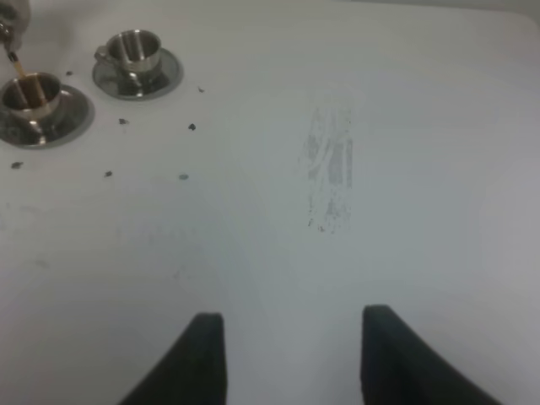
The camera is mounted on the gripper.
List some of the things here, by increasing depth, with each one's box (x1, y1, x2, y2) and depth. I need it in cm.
- metal cup: [1, 73, 62, 131], 51.1 cm
- metal saucer: [0, 85, 94, 148], 52.2 cm
- metal saucer: [93, 49, 183, 100], 56.0 cm
- metal cup: [94, 30, 161, 84], 56.3 cm

